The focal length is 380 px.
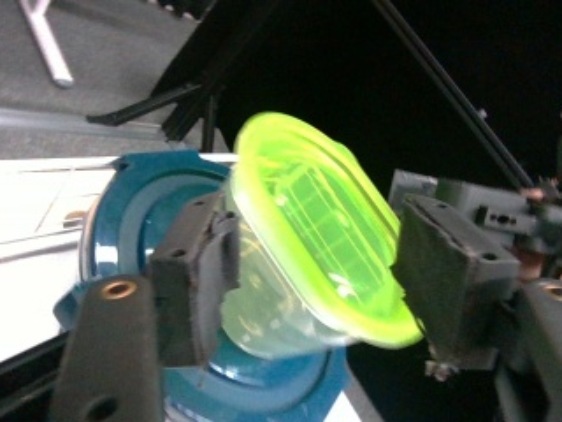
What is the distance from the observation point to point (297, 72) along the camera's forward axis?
51.11 inches

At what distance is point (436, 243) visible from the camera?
85 millimetres

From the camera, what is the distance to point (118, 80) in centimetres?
172.3

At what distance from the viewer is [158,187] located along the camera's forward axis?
181 mm

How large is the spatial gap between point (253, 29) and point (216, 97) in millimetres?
301

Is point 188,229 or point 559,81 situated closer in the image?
point 188,229

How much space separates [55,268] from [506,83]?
1.127m

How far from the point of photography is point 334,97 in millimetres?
1238

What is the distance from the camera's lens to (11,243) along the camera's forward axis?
188 millimetres

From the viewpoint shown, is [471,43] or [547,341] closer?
[547,341]

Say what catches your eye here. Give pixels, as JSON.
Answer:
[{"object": "small tub", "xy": [302, 255]}]

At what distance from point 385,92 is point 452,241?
1.155 meters

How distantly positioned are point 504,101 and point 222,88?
0.928m

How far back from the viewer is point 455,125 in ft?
3.459

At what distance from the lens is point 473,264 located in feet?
0.233

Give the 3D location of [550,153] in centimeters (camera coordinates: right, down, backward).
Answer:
(69.8, -14.8, -98.3)

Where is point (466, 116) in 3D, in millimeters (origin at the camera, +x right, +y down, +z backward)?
(501, -255, -1030)

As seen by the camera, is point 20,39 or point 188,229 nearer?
point 188,229
